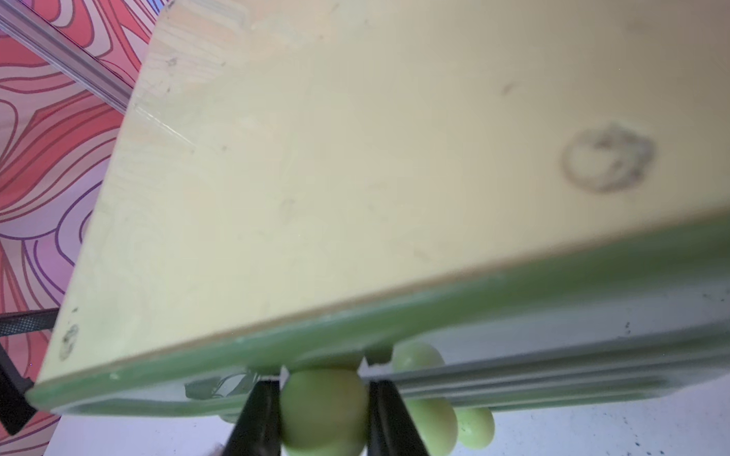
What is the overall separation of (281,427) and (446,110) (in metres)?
0.078

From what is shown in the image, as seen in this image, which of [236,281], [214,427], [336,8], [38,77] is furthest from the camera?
[38,77]

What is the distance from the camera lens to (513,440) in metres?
0.236

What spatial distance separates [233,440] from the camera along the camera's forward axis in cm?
7.1

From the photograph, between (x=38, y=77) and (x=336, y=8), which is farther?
(x=38, y=77)

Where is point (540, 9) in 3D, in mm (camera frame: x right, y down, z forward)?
(31, -37, 63)

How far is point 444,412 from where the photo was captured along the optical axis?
0.149 metres

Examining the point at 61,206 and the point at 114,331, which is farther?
the point at 61,206

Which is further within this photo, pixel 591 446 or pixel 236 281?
pixel 591 446

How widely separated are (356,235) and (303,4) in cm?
8.4

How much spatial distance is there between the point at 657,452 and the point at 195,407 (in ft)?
0.769

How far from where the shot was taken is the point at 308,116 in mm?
83

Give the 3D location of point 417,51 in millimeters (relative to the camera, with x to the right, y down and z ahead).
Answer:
(11, -35, 73)

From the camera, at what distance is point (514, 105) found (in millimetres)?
57

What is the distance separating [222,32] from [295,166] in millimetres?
94

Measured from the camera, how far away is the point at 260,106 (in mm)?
96

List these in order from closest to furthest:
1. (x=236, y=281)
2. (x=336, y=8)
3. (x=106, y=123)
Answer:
1. (x=236, y=281)
2. (x=336, y=8)
3. (x=106, y=123)

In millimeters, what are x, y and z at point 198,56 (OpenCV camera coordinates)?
(-71, -67, 135)

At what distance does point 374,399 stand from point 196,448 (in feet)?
1.172

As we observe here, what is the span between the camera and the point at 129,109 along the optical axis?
153 mm

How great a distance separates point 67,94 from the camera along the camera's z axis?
0.494m

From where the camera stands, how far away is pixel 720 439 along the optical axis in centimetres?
19.9
